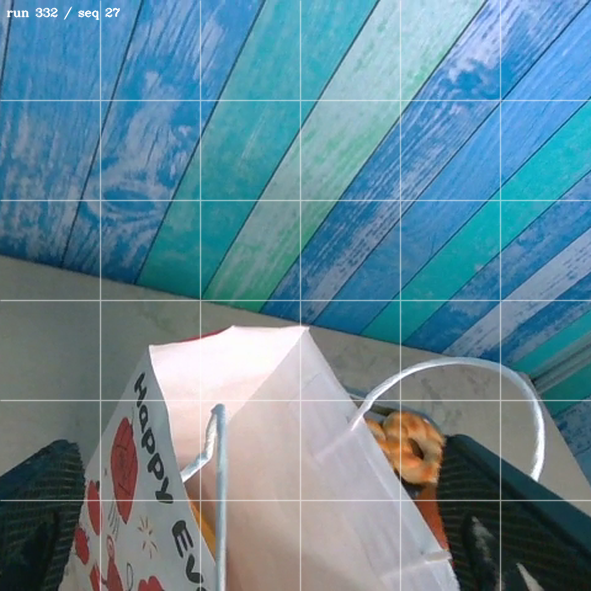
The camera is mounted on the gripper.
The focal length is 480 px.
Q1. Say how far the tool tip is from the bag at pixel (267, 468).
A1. 27.9 centimetres

